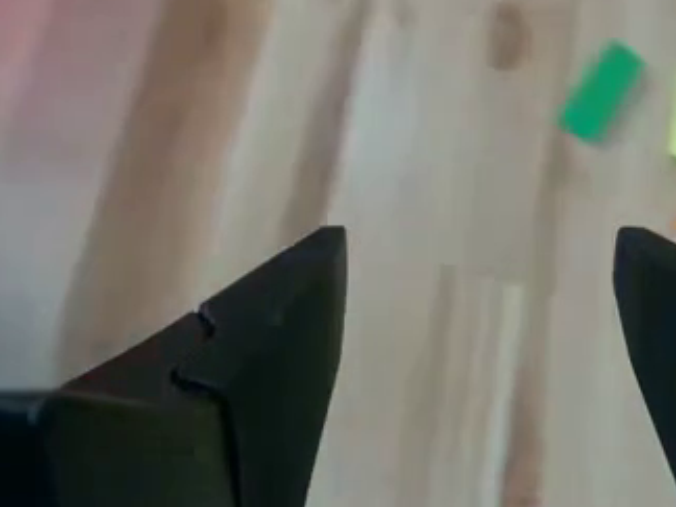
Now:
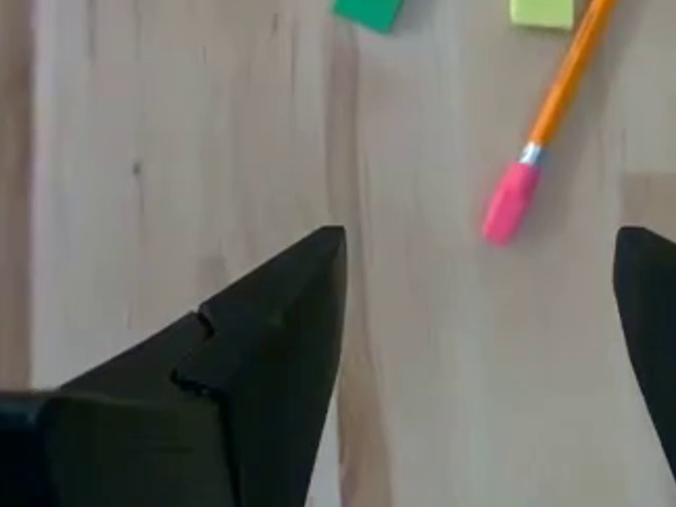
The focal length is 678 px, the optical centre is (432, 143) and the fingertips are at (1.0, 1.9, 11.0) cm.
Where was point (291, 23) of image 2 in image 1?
[526, 119]
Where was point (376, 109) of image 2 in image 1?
[577, 194]
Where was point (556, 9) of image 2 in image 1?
out of view
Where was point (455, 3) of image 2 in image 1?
[638, 134]
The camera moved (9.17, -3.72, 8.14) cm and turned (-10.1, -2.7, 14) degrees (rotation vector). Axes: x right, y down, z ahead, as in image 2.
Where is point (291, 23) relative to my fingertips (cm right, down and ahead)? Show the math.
In image 1: (526, 119)
Lens distortion: small
Without the rotation = (526, 119) rotated by (10.1, 2.7, -14) degrees = (538, -29)
Parallax in x = 538 - 291 = 247 px
Pixels from centre = 538 - 432 = 106 px
Depth = (focal length × move right - pixels from centre × move ahead) / parallax = (678 × 9.17 - 106 × 8.14) / 247 = (6217.26 - 862.84) / 247 = 5354.42 / 247 = 21.7 cm
Right of the camera = (x - centre x) × depth / focal length = (291 - 432) × 21.7 / 678 = -4.5 cm
Down from the camera = (y - centre y) × depth / focal length = (23 - 143) × 21.7 / 678 = -3.8 cm
Offset = (right, down, depth) - fingertips = (-4.5, -3.8, 21.7) - (1.0, 1.9, 11.0) = (-5.5, -5.7, 10.7) cm
If I closed now, would that point be between the fingertips? no
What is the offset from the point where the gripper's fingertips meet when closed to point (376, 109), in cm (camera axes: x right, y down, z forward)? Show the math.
In image 1: (577, 194)
Lens distortion: small
Without the rotation = (577, 194) rotated by (10.1, 2.7, -14) degrees = (605, 34)
Parallax in x = 605 - 376 = 229 px
Pixels from centre = 605 - 432 = 173 px
Depth = (focal length × move right - pixels from centre × move ahead) / parallax = (678 × 9.17 - 173 × 8.14) / 229 = (6217.26 - 1408.22) / 229 = 4809.04 / 229 = 21.0 cm
Right of the camera = (x - centre x) × depth / focal length = (376 - 432) × 21.0 / 678 = -1.7 cm
Down from the camera = (y - centre y) × depth / focal length = (109 - 143) × 21.0 / 678 = -1.1 cm
Offset = (right, down, depth) - fingertips = (-1.7, -1.1, 21.0) - (1.0, 1.9, 11.0) = (-2.7, -3.0, 10.0) cm
If I closed now, would that point be between the fingertips? no
